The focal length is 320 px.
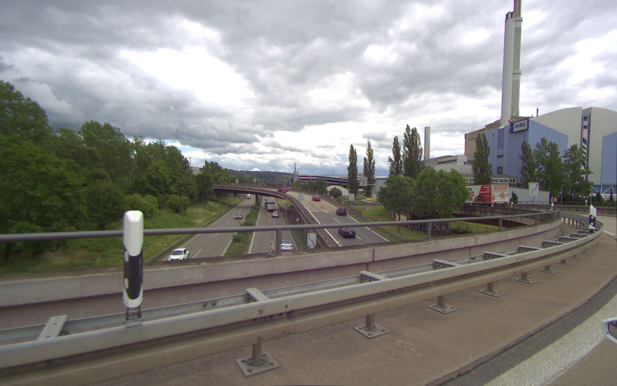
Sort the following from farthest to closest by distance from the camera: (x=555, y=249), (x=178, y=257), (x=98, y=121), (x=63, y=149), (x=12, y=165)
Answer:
1. (x=98, y=121)
2. (x=63, y=149)
3. (x=178, y=257)
4. (x=12, y=165)
5. (x=555, y=249)

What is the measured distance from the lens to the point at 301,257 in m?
42.6

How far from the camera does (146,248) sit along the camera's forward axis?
1742 inches

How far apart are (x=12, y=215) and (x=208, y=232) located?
33.1m

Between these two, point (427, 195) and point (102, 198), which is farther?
point (102, 198)

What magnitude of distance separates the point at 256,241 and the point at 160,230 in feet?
60.0

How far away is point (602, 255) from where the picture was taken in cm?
833

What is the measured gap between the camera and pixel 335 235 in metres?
43.3

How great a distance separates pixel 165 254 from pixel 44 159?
18.2 meters

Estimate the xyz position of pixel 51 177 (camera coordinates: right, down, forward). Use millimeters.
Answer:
(-24350, -1659, 29690)

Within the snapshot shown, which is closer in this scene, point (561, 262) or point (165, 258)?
point (561, 262)

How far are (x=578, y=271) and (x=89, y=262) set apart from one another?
138 ft

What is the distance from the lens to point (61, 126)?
2697 inches

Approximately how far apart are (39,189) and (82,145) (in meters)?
44.2

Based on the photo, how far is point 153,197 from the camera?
72660 millimetres

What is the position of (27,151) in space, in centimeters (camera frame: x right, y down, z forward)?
(-2463, -368, 2751)

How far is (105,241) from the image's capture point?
42687 mm

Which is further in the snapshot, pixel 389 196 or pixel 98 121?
pixel 98 121

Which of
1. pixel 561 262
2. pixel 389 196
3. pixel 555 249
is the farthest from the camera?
pixel 389 196

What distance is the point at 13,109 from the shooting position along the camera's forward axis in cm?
4518

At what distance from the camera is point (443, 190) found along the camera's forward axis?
39.3 metres

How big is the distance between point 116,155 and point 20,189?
4880 centimetres

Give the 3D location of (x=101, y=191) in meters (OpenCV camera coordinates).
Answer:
(-32.28, -0.59, 48.85)
